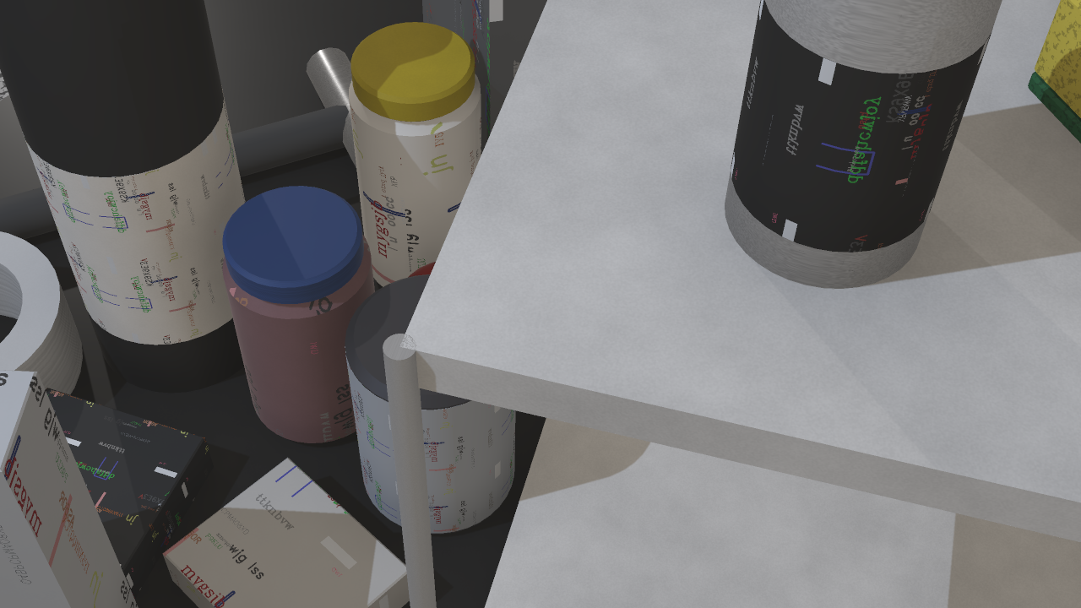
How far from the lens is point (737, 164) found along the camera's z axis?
0.38 m

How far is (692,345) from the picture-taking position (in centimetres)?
36.4

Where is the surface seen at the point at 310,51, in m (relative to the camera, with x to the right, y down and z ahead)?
(-0.147, -0.161, 0.880)

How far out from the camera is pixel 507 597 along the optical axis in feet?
2.03

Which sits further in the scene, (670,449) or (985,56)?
(670,449)

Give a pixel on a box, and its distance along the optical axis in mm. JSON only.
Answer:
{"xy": [286, 552], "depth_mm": 619}

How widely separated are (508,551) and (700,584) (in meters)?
0.09

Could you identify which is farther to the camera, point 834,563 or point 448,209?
point 448,209

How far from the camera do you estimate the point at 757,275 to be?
0.38 metres

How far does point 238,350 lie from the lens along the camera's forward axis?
0.71 meters

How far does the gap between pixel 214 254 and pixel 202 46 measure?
11.1 centimetres

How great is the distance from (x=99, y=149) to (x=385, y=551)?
0.21 metres

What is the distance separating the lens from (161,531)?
63.9cm

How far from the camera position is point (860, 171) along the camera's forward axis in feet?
1.13

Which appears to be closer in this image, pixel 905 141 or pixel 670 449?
pixel 905 141

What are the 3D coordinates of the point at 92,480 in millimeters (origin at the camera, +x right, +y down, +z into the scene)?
(-208, 82, 640)

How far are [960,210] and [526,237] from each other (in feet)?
0.41

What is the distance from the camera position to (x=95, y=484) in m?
0.64
